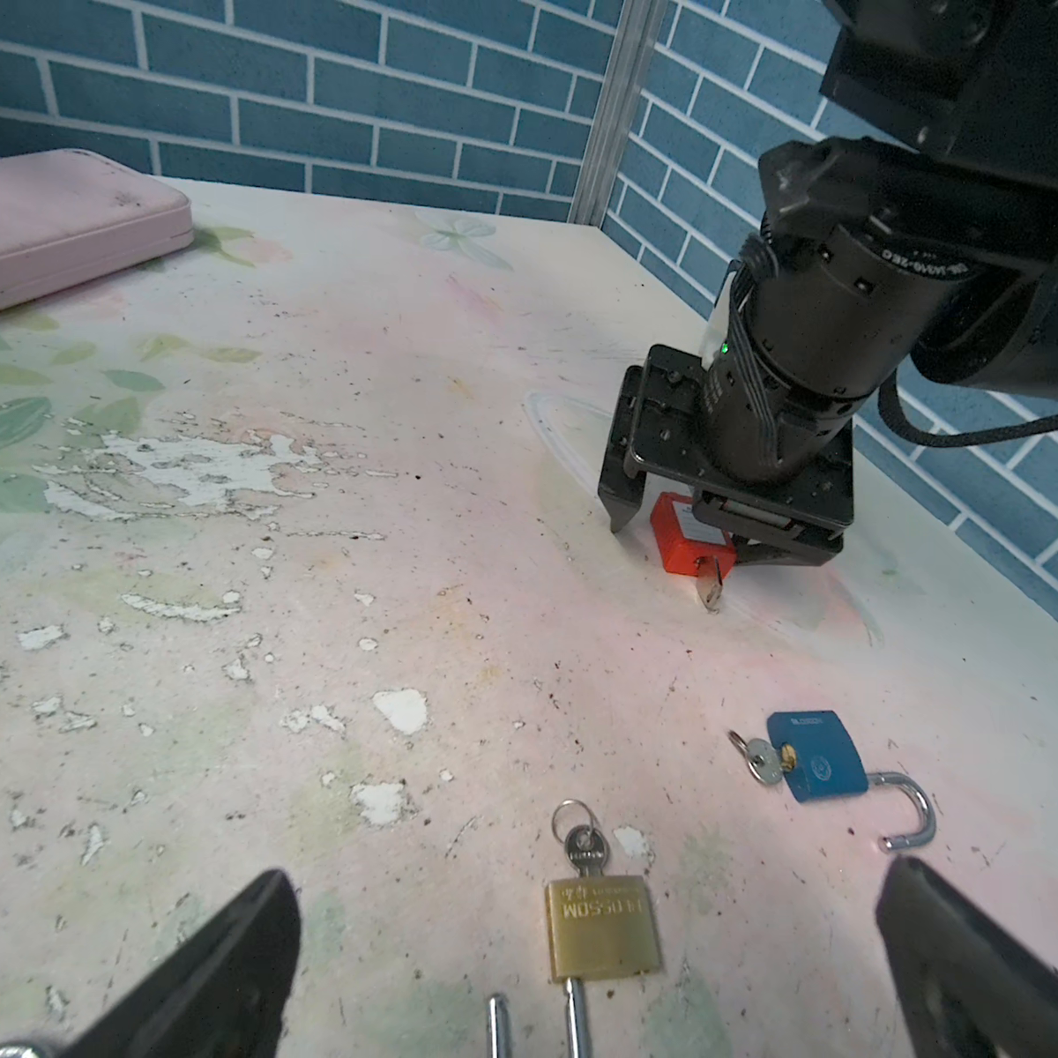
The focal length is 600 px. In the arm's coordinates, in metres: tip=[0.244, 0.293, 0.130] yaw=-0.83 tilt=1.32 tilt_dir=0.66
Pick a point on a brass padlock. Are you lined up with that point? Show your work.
Brass padlock: pixel (604, 923)
Where the gripper would land, going straight down: below the picture
Gap right in the picture ≈ 0.044 m
Gap up in the picture ≈ 0.034 m
Picture right, in the arm's axes = (cos(yaw), sin(yaw)) = (cos(-0.83), sin(-0.83)) = (0.675, -0.738)
Picture up, in the arm's axes = (-sin(yaw), cos(yaw)) = (0.738, 0.675)
Move = gap right × picture right + gap up × picture up = 0.044 × (0.675, -0.738) + 0.034 × (0.738, 0.675) = (0.055, -0.010) m
Goal = tip + move = (0.244, 0.293) + (0.055, -0.010) = (0.299, 0.283) m
Distance to move = √(0.055² + (-0.010)²) = 0.056 m
Lined up (within 0.02 m)? 0.056 ≥ 0.02, so no
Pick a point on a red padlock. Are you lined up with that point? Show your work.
Red padlock: pixel (683, 540)
Where the gripper would land, going straight down: below the picture
Gap right in the picture ≈ 0.090 m
Gap up in the picture ≈ 0.209 m
Picture right, in the arm's axes = (cos(yaw), sin(yaw)) = (cos(-0.83), sin(-0.83)) = (0.675, -0.738)
Picture up, in the arm's axes = (-sin(yaw), cos(yaw)) = (0.738, 0.675)
Move = gap right × picture right + gap up × picture up = 0.090 × (0.675, -0.738) + 0.209 × (0.738, 0.675) = (0.215, 0.075) m
Goal = tip + move = (0.244, 0.293) + (0.215, 0.075) = (0.459, 0.368) m
Distance to move = √(0.215² + 0.075²) = 0.228 m
Lined up (within 0.02 m)? 0.228 ≥ 0.02, so no
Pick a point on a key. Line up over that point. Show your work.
Key: pixel (710, 588)
Where the gripper would land, going straight down: below the picture
Gap right in the picture ≈ 0.110 m
Gap up in the picture ≈ 0.195 m
Picture right, in the arm's axes = (cos(yaw), sin(yaw)) = (cos(-0.83), sin(-0.83)) = (0.675, -0.738)
Picture up, in the arm's axes = (-sin(yaw), cos(yaw)) = (0.738, 0.675)
Move = gap right × picture right + gap up × picture up = 0.110 × (0.675, -0.738) + 0.195 × (0.738, 0.675) = (0.218, 0.050) m
Goal = tip + move = (0.244, 0.293) + (0.218, 0.050) = (0.462, 0.343) m
Distance to move = √(0.218² + 0.050²) = 0.224 m
Already lined up (within 0.02 m)? 0.224 ≥ 0.02, so no
